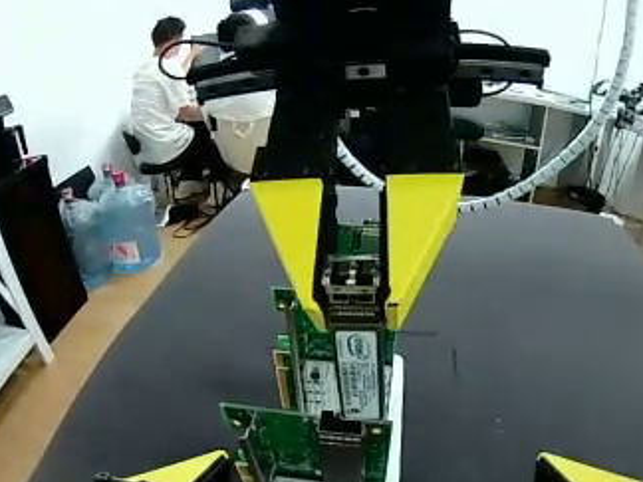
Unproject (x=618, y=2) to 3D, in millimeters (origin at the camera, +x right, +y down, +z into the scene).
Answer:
(1937, -1802, 2028)

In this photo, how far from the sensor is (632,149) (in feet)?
6.50

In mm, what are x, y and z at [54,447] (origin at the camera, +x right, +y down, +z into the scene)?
(-243, 164, 279)

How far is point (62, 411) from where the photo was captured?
46.63 inches

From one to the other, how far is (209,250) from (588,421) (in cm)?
49.4

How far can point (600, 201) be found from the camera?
2.08 meters

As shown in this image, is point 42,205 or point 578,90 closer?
point 42,205

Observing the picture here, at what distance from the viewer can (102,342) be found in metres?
1.52

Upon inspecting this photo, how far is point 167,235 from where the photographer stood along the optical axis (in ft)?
7.60

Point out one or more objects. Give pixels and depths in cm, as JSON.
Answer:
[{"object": "silver optical module", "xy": [356, 292], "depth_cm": 12.8}]

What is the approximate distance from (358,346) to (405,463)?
193mm

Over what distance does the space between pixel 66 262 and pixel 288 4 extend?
6.138 feet

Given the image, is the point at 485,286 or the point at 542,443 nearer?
the point at 542,443

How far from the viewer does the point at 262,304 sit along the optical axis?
45.1 centimetres

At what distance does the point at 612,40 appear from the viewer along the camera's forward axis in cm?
216.1

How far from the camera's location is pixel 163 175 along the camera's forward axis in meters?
2.50

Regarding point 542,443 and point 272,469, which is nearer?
point 272,469

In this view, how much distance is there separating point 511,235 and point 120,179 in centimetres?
184.0
